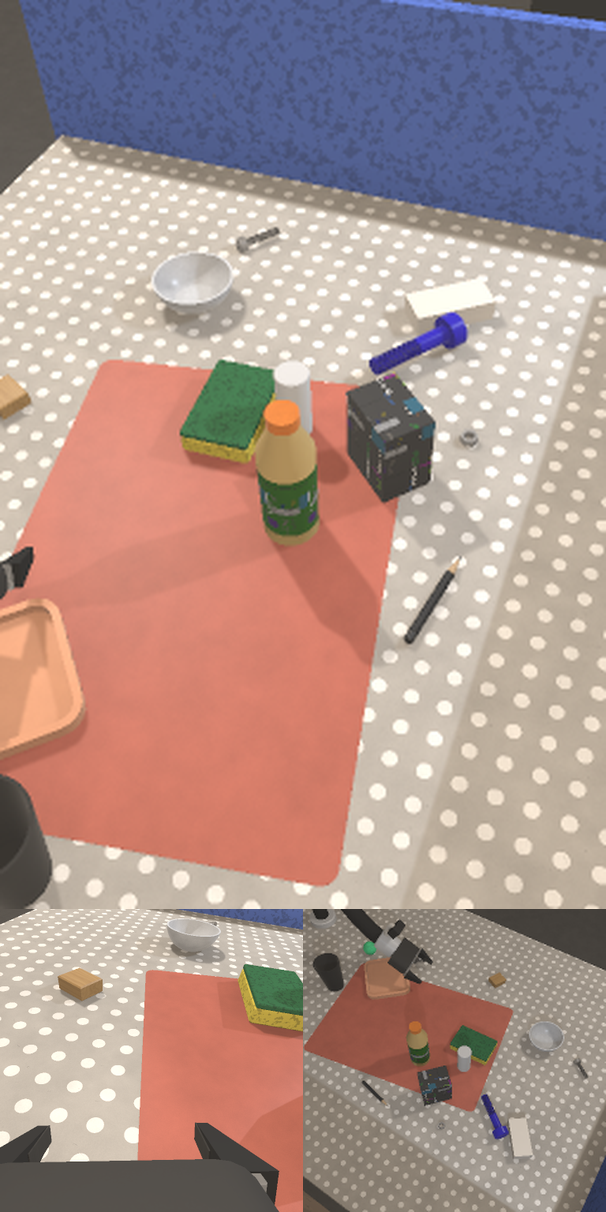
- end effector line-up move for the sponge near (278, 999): 173 mm right, 79 mm up
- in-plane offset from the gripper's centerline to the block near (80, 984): 57 mm left, 96 mm up
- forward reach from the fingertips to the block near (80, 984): 167 mm
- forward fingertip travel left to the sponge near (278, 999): 161 mm
